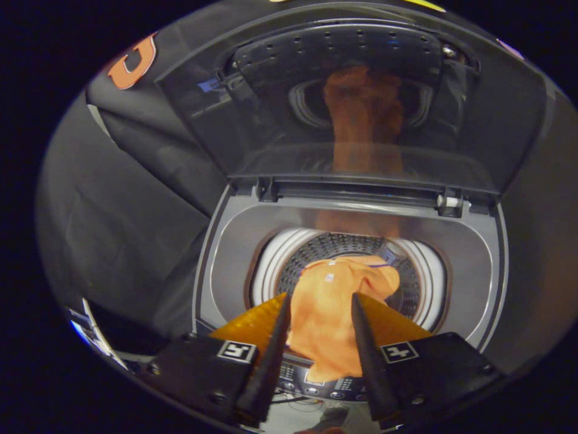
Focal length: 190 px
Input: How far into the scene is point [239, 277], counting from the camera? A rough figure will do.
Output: 26 cm
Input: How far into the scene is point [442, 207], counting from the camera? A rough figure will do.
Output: 16 cm
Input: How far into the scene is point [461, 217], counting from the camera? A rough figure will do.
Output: 15 cm
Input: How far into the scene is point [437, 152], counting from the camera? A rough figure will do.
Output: 14 cm
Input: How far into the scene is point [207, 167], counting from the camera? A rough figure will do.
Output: 81 cm
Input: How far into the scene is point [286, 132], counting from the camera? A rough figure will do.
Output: 18 cm
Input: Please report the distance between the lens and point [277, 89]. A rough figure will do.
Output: 13 cm
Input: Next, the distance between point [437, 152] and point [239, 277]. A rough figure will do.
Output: 30 cm
